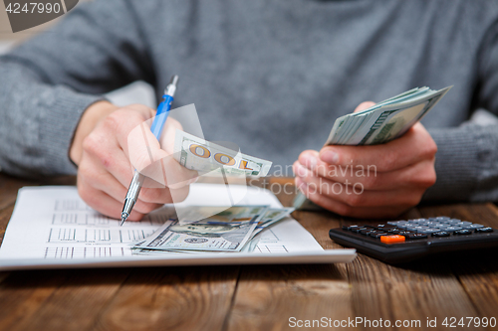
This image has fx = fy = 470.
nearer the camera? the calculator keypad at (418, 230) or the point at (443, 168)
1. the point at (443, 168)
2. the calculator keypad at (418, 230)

2

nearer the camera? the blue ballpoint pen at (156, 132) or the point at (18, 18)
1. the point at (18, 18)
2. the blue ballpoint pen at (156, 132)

2

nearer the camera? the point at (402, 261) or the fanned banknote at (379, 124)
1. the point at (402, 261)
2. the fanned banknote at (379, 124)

1

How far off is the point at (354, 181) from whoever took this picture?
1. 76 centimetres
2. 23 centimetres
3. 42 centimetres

3

